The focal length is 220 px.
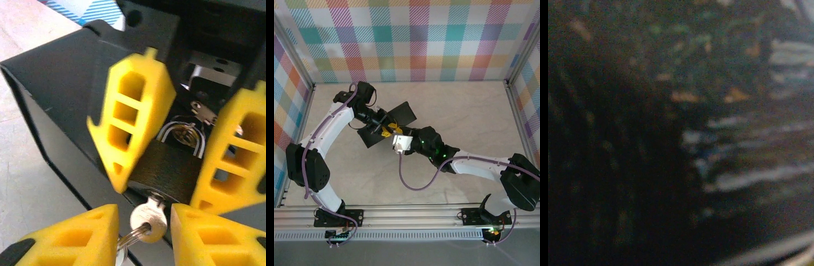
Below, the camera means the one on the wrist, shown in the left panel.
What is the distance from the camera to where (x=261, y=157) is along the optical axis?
0.228 feet

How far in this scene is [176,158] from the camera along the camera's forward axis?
0.319 ft

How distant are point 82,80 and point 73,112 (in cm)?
2.5

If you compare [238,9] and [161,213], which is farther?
[161,213]

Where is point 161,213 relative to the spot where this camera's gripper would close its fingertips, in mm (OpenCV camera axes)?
(7, -1, 1)

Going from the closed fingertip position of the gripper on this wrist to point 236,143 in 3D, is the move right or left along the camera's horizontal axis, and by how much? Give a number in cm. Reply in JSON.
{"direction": "right", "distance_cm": 2.9}

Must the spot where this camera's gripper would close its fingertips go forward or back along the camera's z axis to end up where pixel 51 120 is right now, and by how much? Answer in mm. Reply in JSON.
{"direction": "forward", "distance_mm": 35}

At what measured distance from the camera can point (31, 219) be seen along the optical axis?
0.820 ft

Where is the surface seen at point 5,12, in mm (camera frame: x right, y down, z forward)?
(-222, -211, 387)

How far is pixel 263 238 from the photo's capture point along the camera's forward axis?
6.0 cm

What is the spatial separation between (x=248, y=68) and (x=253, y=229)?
0.166 ft

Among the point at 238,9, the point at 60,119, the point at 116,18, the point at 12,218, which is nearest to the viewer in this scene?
the point at 238,9

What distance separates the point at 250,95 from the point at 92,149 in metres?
0.082

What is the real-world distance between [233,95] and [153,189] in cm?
4.9

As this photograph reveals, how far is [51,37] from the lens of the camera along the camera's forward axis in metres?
0.440

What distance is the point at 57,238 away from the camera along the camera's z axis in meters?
0.068

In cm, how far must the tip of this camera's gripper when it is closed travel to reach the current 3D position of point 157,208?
0.6

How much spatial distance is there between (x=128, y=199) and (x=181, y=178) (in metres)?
0.032

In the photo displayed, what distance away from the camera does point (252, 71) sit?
0.203 feet

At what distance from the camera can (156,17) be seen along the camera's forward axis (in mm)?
71

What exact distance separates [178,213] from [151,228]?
22mm

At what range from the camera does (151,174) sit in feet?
0.307

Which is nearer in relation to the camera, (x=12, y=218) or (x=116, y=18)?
(x=12, y=218)

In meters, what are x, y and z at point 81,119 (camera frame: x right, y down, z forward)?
(-0.030, -0.008, 0.128)

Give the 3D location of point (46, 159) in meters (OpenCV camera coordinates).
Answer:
(-0.114, 0.035, 0.293)

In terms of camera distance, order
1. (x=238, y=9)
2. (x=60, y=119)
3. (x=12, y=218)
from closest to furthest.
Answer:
(x=238, y=9) < (x=60, y=119) < (x=12, y=218)
